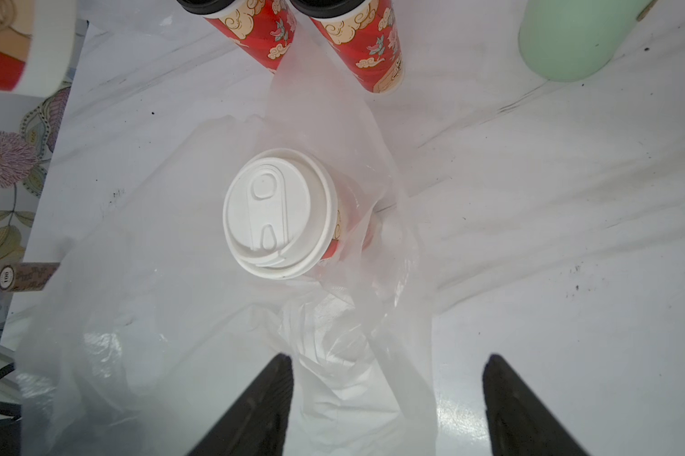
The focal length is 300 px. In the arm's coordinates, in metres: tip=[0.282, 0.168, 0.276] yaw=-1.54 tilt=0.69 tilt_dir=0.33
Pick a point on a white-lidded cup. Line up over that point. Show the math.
White-lidded cup: at (283, 229)
Where the gripper would land: (441, 295)
Gap right in the picture ≈ -0.091 m
Gap up in the picture ≈ 0.054 m
Picture right, in the arm's axes = (cos(yaw), sin(yaw)) = (cos(-1.54), sin(-1.54)) = (0.031, -1.000)
Picture up, in the arm's axes = (-sin(yaw), cos(yaw)) = (1.000, 0.031)
Move = gap right * picture right + gap up * picture up = -0.091 * (0.031, -1.000) + 0.054 * (1.000, 0.031) = (0.051, 0.093) m
Goal = tip + move = (0.282, 0.168) + (0.051, 0.093) = (0.333, 0.261) m
Length of the move = sqrt(0.051^2 + 0.093^2) = 0.106 m
Lined up before the move (within 0.02 m)? 0.106 >= 0.02, so no
